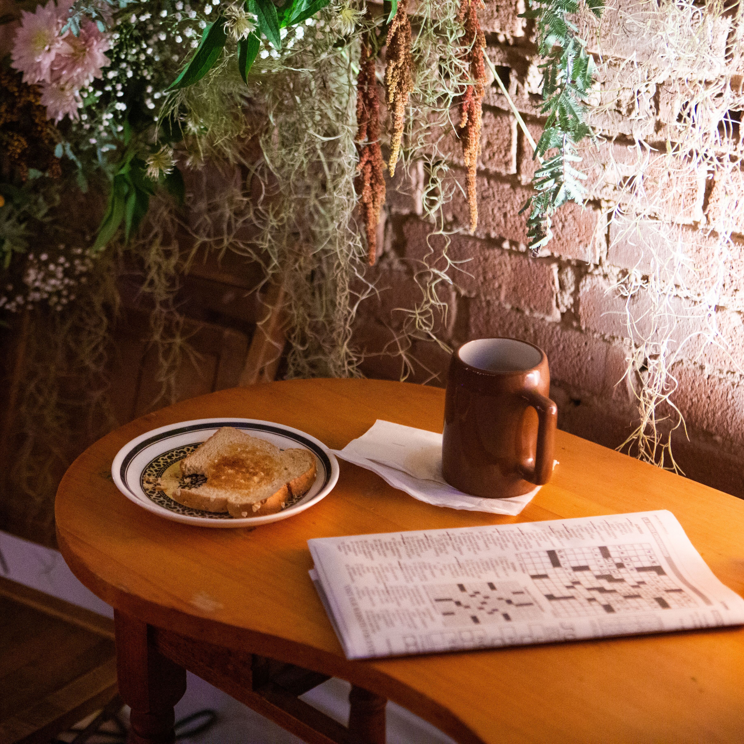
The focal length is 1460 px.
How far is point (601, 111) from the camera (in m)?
1.246
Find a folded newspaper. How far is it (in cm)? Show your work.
Position in the image: (518, 585)
Edge pixels: (321, 591), (732, 591)
Apparent span = 732 − 321 = 411 px
Real span ≈ 29.1 cm
Distance = focal length × real span / apparent span = 1460 × 29.1 / 411 = 103.4 cm
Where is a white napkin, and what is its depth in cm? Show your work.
Position in the image: (419, 468)
Edge pixels: (354, 440), (517, 513)
Apparent span = √((517 − 354)² + (513 − 440)²) = 179 px
Real span ≈ 14.4 cm
Distance = focal length × real span / apparent span = 1460 × 14.4 / 179 = 117.5 cm
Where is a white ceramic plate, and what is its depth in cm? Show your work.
Position in the image: (187, 441)
Edge pixels: (113, 470), (336, 467)
Apparent span = √((336 − 113)² + (470 − 467)²) = 223 px
Real span ≈ 18.1 cm
Distance = focal length × real span / apparent span = 1460 × 18.1 / 223 = 118.5 cm
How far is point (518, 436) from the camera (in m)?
1.109
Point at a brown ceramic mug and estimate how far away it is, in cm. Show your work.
Position in the image: (498, 418)
Edge pixels: (496, 498), (500, 338)
Apparent span = √((500 − 496)² + (498 − 338)²) = 160 px
Real span ≈ 12.2 cm
Distance = focal length × real span / apparent span = 1460 × 12.2 / 160 = 111.3 cm
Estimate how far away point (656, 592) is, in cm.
102.7
